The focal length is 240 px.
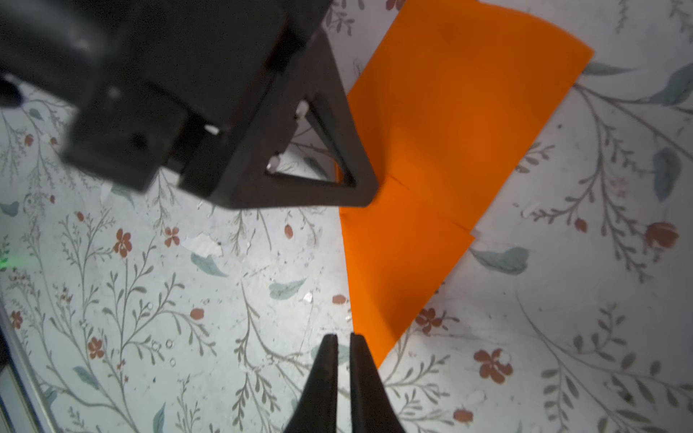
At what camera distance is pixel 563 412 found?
114 mm

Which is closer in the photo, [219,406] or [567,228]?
[567,228]

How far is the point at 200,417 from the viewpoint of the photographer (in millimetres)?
158

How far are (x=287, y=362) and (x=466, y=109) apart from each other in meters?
0.171

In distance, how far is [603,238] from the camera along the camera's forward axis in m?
0.115

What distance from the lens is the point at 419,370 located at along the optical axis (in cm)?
13.0

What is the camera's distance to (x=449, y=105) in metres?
0.133

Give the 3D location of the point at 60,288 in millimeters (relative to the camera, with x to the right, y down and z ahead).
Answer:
(-229, 59, 194)

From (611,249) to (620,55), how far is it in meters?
0.088

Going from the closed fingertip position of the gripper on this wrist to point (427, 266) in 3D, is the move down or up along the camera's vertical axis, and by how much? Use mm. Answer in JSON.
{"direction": "up", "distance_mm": 22}

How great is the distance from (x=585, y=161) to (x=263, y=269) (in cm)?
18.2

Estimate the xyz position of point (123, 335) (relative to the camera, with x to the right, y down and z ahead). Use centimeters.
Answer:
(-16.2, 8.6, 17.6)

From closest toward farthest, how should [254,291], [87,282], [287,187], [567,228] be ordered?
[287,187], [567,228], [254,291], [87,282]

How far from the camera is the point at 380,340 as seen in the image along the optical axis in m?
0.135

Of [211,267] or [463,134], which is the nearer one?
[463,134]

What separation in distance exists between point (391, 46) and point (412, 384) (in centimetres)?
18.0

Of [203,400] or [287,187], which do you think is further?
[203,400]

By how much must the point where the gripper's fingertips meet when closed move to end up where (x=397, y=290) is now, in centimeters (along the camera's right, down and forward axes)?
(3.0, -0.9, 4.0)

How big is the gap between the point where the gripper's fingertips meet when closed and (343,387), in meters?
0.062

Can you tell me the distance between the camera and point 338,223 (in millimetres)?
145

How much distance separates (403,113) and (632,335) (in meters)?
0.146

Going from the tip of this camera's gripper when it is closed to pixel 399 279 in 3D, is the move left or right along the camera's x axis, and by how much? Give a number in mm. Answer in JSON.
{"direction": "right", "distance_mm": 31}

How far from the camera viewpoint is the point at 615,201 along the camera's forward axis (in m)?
0.114

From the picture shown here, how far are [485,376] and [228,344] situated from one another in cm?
15.0

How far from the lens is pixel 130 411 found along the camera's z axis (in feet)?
0.560

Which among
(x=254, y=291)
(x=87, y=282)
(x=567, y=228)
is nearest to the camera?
(x=567, y=228)

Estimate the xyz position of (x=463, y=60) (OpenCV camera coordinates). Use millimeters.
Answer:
(65, -77, 133)
